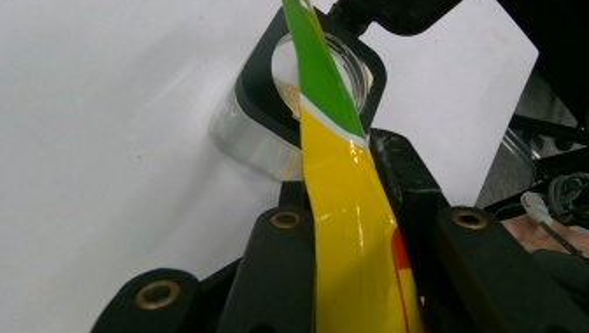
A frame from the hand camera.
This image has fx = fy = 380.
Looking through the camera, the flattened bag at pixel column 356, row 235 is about 3 in away.
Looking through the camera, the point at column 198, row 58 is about 10 in away.
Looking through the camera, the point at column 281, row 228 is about 3 in away.
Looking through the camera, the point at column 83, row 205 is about 9 in away.
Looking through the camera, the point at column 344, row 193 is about 3 in away.
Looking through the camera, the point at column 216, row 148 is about 10 in away.
